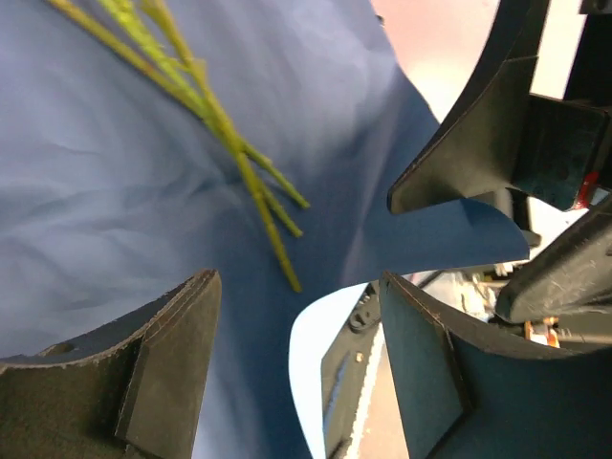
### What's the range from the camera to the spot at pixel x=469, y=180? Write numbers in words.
twenty centimetres

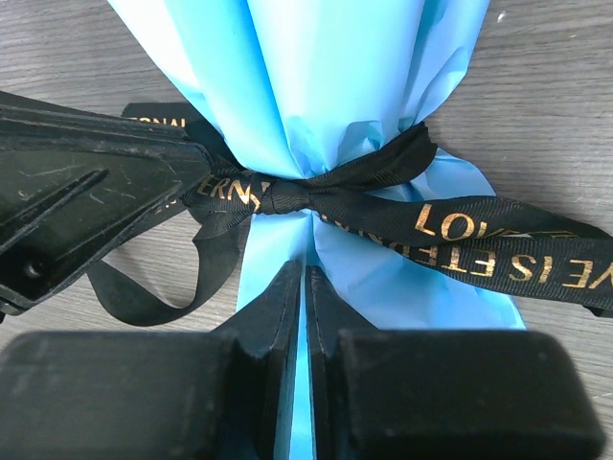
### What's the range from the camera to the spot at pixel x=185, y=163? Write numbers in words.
fourteen centimetres

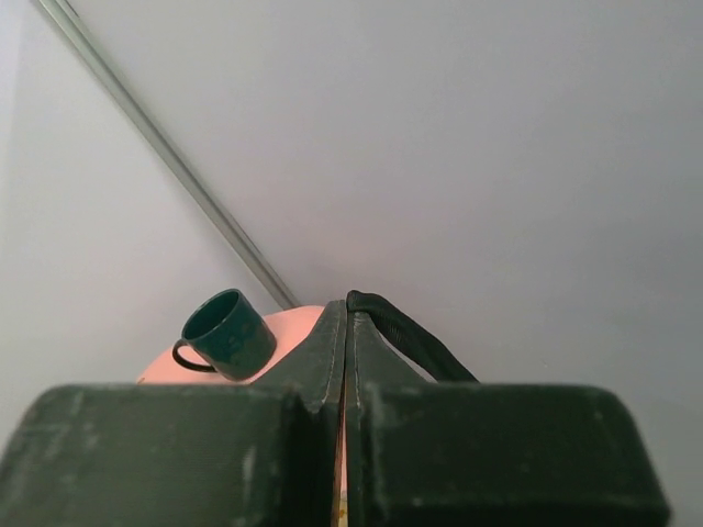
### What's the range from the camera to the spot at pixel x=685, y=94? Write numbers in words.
twenty-two centimetres

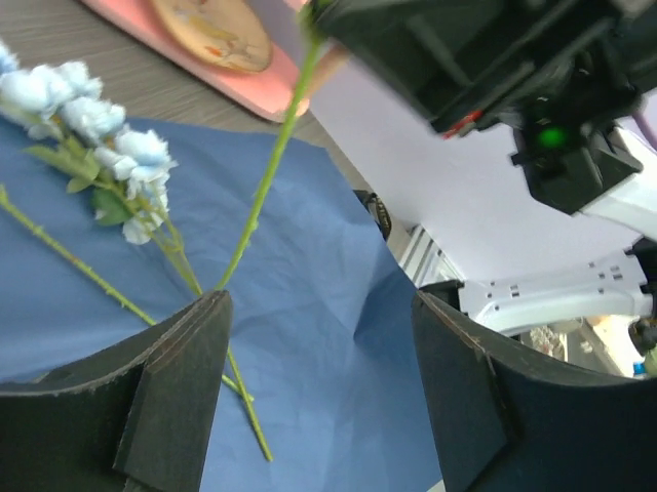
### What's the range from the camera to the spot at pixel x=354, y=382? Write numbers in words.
fifty-three centimetres

